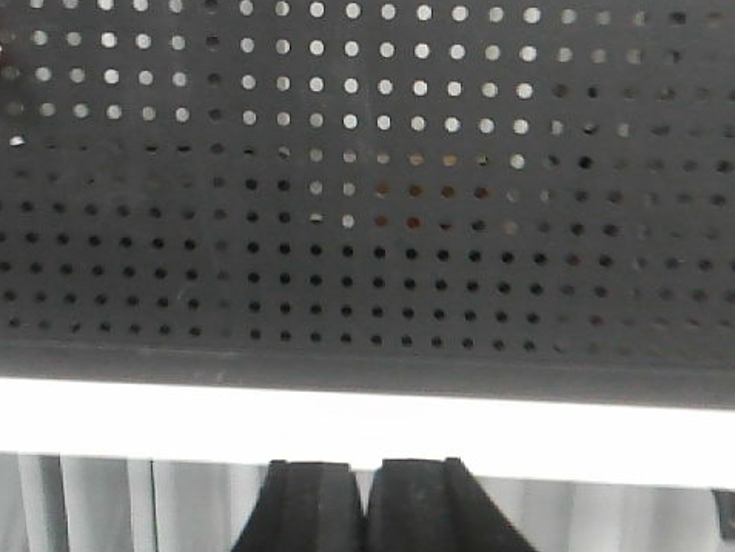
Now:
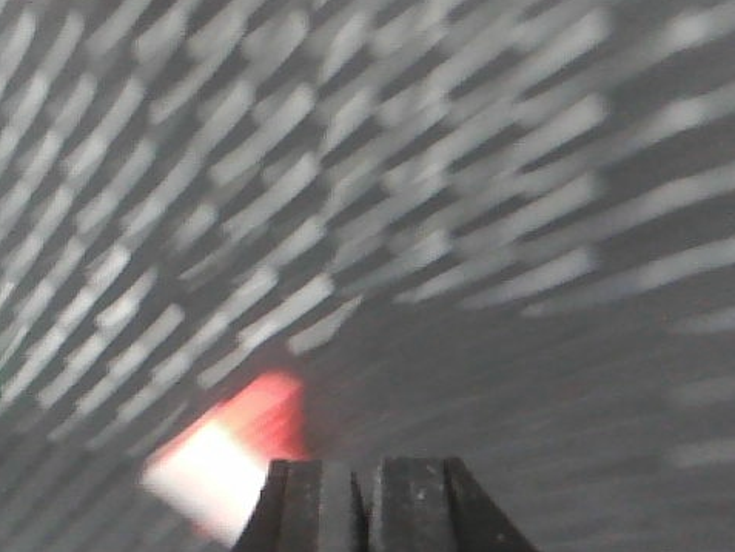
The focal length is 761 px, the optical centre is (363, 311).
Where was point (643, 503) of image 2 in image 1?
[187, 20]
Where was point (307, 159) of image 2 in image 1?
out of view
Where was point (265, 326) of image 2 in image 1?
out of view
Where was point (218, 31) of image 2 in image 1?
out of view
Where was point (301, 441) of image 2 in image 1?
out of view
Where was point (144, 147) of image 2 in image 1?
out of view
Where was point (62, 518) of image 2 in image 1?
out of view
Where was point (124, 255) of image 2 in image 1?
out of view
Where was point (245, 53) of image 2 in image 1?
out of view
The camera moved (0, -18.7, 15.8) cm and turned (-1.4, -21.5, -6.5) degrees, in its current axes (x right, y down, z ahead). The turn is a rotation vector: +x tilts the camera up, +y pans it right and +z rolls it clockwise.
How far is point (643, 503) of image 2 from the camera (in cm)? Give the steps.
In image 1: (187, 20)
Lens distortion: small
Corrected for the turn = (187, 20) rotated by (1.4, 21.5, 6.5) degrees = (511, -1)
Shift in y = -1 - 503 = -504 px
Pixels from centre = -1 - 311 = -312 px
Depth = (focal length × move down - pixels from centre × move ahead) / shift = (761 × (-18.7) - (-312) × 15.8) / (-504) = (-14230.7 - (-4929.6)) / (-504) = -9301.1 / (-504) = 18.5 cm
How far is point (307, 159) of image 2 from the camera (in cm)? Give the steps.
In image 1: out of view, so can't triangulate
Estimated depth ≈ 19.5 cm
